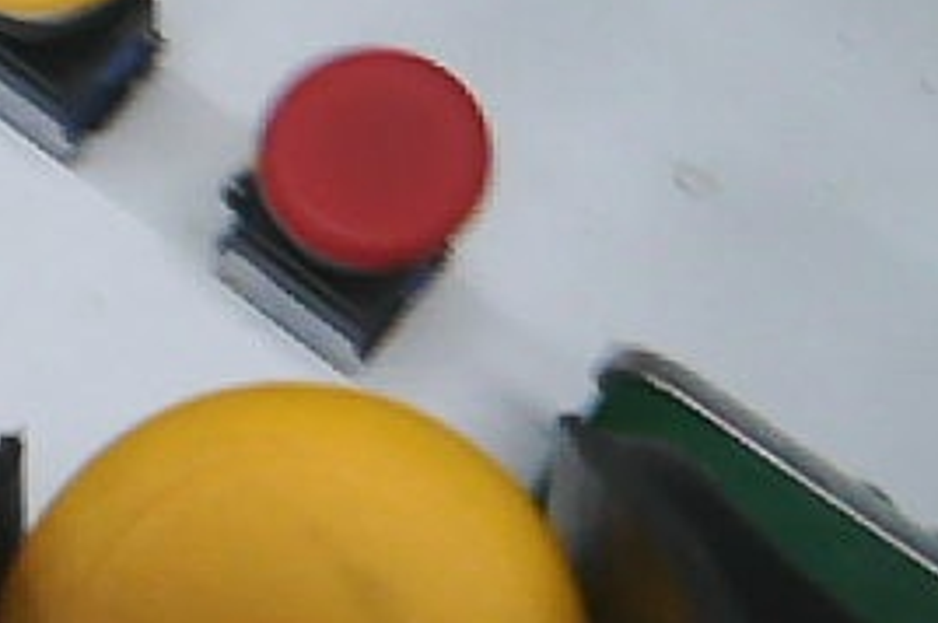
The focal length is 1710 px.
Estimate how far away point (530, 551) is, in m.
0.11
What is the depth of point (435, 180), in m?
0.27
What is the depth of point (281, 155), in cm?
27.3
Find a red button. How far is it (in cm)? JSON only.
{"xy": [372, 145], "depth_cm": 27.4}
